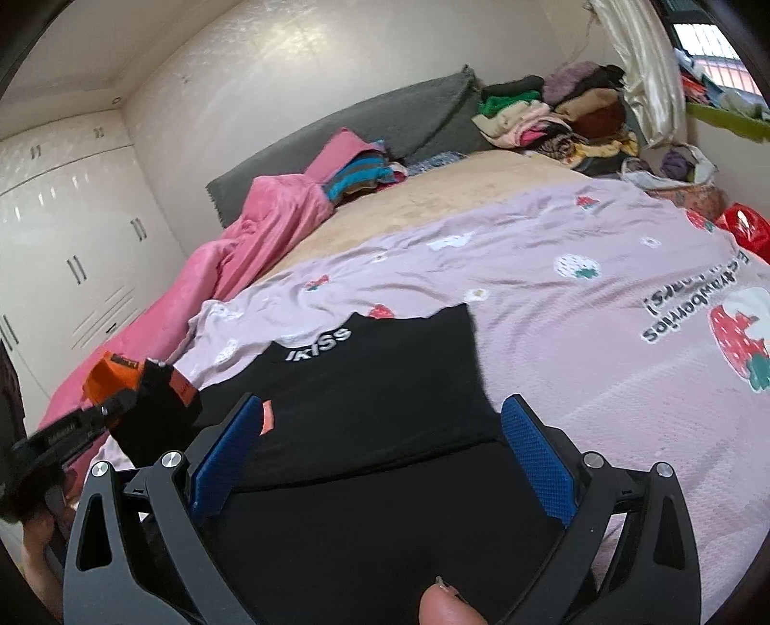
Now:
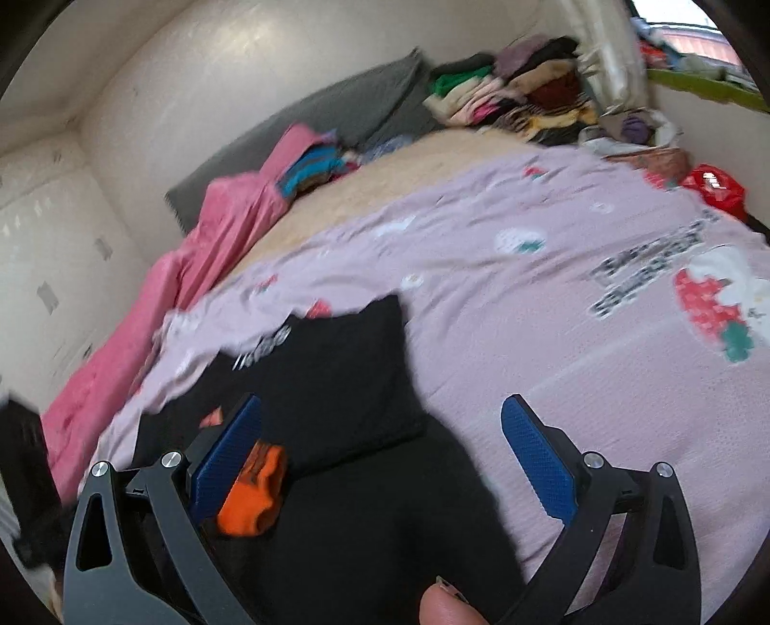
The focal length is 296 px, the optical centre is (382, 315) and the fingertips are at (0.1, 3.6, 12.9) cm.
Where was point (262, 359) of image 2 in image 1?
[322, 354]
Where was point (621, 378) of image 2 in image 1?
[665, 395]
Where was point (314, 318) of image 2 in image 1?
[378, 318]
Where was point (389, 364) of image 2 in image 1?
[455, 373]
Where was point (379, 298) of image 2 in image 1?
[449, 306]
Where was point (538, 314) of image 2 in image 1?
[597, 336]
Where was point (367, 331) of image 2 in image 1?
[437, 338]
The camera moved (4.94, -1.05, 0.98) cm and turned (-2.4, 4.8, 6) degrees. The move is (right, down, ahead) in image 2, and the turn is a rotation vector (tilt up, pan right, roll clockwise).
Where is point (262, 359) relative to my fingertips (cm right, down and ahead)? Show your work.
Match in image 1: (322, 354)
Lens distortion: too large to triangulate
Depth ≈ 35.0 cm
Right of the camera ≈ -15.2 cm
Down from the camera ≈ 5.6 cm
Offset = (right, down, depth) − fingertips = (-15.2, 5.6, 35.0) − (0.1, 3.6, 12.9) = (-15.3, 2.0, 22.1) cm
Would the fingertips close on that exact spot? no
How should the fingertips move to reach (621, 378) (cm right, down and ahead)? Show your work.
Match in image 1: (665, 395)
Lens distortion: too large to triangulate
Depth ≈ 15.1 cm
Right of the camera ≈ 16.5 cm
Down from the camera ≈ 4.3 cm
Offset = (right, down, depth) − fingertips = (16.5, 4.3, 15.1) − (0.1, 3.6, 12.9) = (16.4, 0.7, 2.2) cm
Would the fingertips close on that exact spot? no
